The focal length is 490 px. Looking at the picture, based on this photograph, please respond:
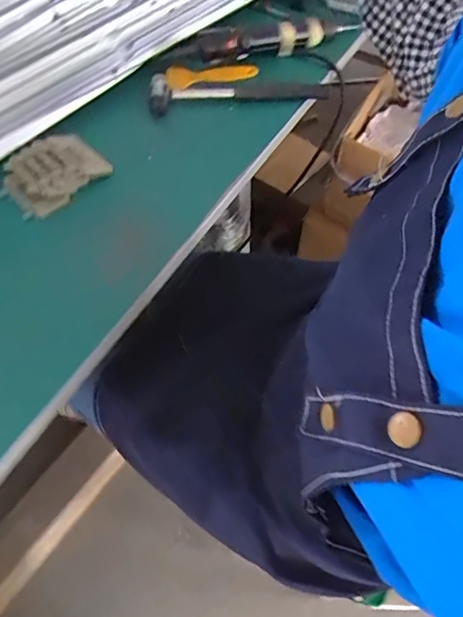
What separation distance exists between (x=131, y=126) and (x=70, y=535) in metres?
0.954

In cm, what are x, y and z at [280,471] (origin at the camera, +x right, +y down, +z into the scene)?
(5.1, 17.0, 50.5)

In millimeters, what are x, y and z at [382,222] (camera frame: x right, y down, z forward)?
(97, -55, 313)

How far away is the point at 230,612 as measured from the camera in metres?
1.202

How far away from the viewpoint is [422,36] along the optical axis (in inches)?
17.86

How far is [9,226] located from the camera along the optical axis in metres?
0.583

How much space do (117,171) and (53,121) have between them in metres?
0.114

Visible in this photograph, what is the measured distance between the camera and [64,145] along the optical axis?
62.2 centimetres

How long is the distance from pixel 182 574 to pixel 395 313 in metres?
1.166

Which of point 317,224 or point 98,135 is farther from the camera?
point 317,224

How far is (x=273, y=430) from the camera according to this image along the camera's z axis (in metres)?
0.542

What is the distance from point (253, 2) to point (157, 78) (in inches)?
7.84

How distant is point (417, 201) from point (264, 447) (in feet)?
1.114

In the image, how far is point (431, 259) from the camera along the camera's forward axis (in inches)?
9.75

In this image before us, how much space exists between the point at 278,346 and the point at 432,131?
366 millimetres

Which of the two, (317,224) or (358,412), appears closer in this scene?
(358,412)

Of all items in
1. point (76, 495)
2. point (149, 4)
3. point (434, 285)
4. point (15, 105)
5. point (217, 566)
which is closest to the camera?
point (434, 285)

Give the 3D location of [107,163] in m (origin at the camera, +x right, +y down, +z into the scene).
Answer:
(-0.156, -0.182, 0.611)

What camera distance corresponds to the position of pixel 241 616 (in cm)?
120.2

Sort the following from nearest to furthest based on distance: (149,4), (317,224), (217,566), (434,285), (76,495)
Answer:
1. (434,285)
2. (149,4)
3. (317,224)
4. (76,495)
5. (217,566)

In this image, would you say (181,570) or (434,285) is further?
(181,570)

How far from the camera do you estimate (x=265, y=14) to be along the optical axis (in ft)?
2.452

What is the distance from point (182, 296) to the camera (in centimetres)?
70.9
